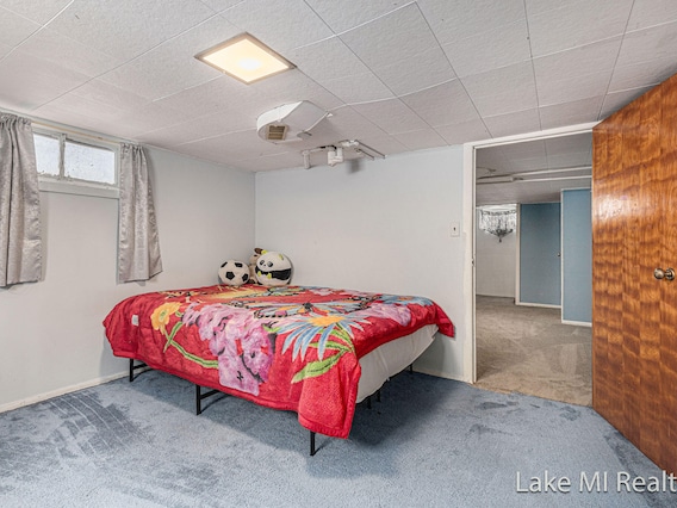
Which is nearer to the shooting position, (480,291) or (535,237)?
(535,237)

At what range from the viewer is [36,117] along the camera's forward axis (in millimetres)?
2620

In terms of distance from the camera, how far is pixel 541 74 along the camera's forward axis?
202 centimetres

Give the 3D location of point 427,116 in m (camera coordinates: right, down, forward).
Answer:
(0.62, -0.97, 2.62)

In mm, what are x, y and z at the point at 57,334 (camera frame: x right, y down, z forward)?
(-2200, 630, 2793)

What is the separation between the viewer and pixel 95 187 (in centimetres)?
300

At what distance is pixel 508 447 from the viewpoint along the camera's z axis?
2182mm

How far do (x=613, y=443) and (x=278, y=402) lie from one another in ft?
6.54

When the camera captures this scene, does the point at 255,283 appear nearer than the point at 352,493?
No

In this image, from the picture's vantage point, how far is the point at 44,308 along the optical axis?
8.88 feet

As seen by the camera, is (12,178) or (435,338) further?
(435,338)

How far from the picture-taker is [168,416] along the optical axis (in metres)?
2.48

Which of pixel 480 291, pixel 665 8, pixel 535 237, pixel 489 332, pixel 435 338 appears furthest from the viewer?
pixel 480 291

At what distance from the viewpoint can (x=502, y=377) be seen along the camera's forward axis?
11.1 feet

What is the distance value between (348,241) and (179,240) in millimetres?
1742

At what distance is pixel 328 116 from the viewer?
2601 millimetres

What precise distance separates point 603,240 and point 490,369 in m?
1.65

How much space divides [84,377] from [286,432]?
1900 mm

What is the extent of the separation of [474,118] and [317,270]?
2.23 metres

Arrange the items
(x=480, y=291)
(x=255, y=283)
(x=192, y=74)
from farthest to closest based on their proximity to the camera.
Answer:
(x=480, y=291) > (x=255, y=283) > (x=192, y=74)

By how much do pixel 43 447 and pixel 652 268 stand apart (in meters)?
3.52

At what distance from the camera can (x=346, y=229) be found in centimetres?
396

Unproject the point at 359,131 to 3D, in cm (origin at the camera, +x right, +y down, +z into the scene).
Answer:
(16, -97, 295)
